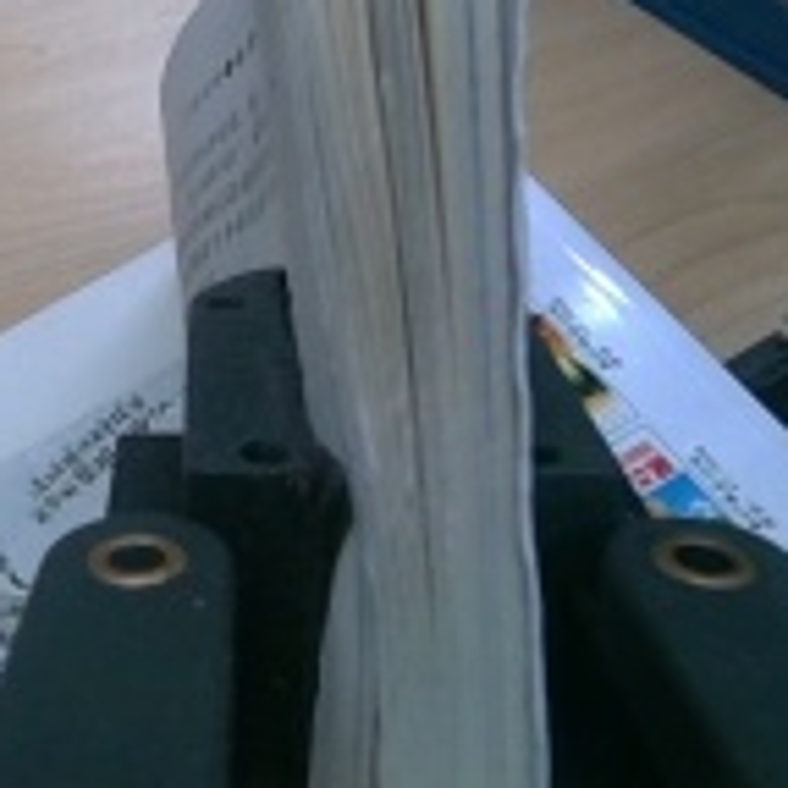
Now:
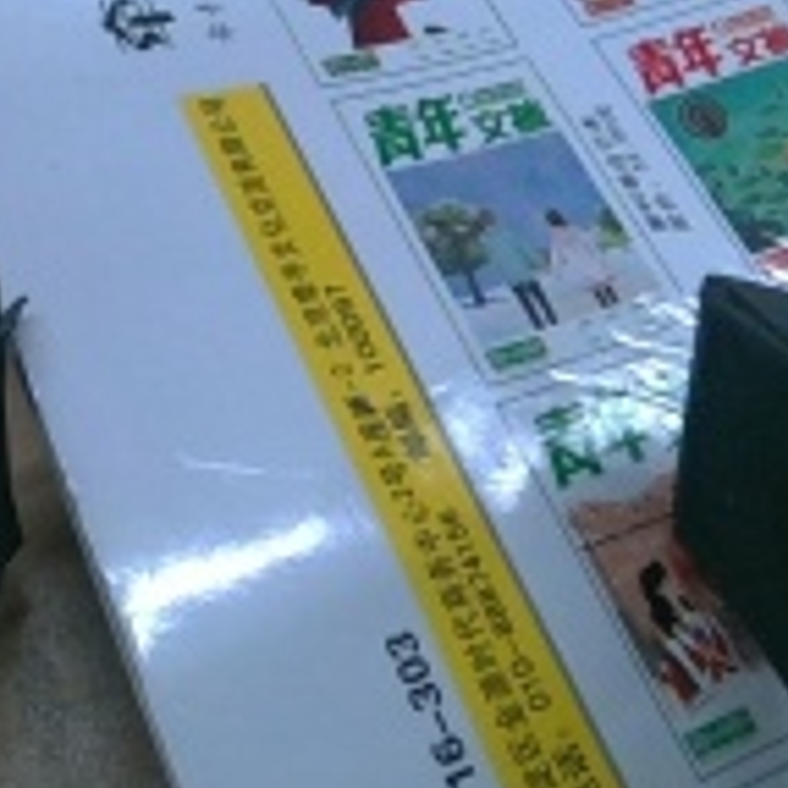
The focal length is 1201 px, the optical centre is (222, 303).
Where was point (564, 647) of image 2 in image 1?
out of view
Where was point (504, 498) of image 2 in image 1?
out of view
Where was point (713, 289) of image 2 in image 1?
hidden
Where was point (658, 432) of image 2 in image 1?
out of view
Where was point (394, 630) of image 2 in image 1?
out of view
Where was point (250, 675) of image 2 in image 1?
out of view
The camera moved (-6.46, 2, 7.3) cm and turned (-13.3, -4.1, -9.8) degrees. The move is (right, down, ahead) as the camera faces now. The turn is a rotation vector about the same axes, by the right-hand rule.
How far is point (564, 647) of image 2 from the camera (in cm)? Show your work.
In image 1: out of view, so can't triangulate
Depth ≈ 9.1 cm
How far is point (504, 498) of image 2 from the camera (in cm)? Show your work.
In image 1: out of view, so can't triangulate
Depth ≈ 9.7 cm
